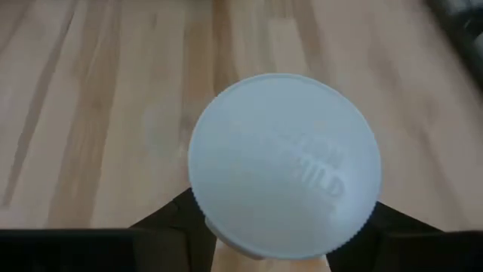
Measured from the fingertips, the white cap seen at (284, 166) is 1.9 inches away.
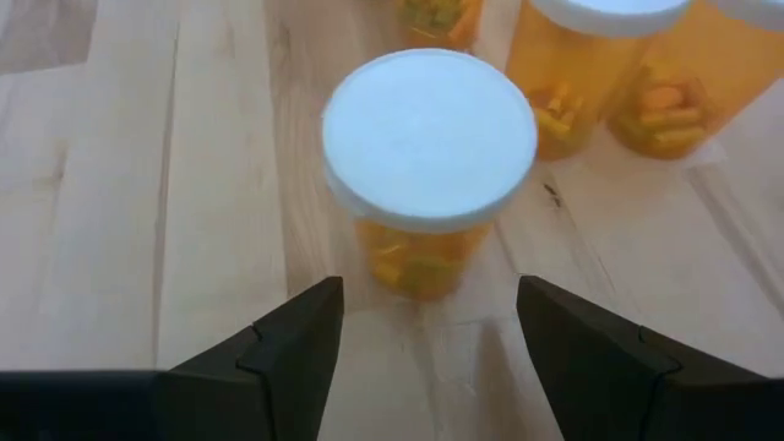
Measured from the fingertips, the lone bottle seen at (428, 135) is 1.8 inches away.
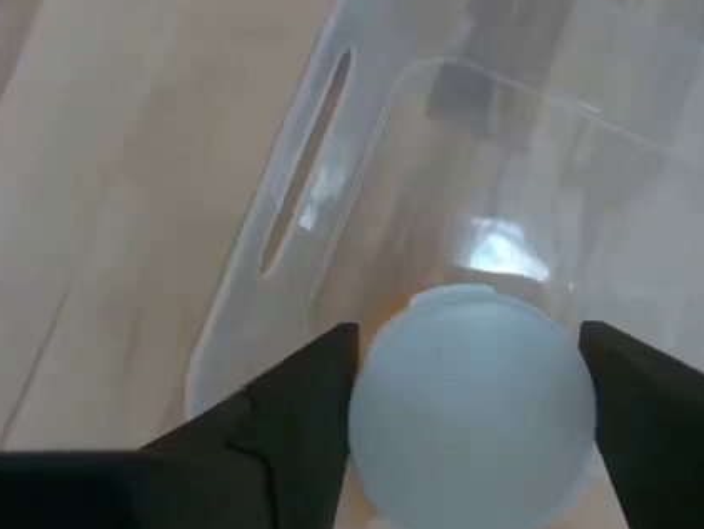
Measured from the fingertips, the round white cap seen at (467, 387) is 0.7 inches away.
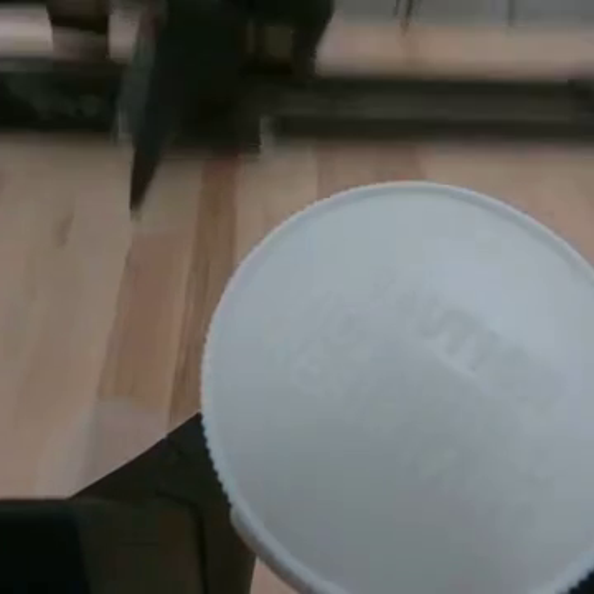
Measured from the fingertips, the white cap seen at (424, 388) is 2.0 inches away.
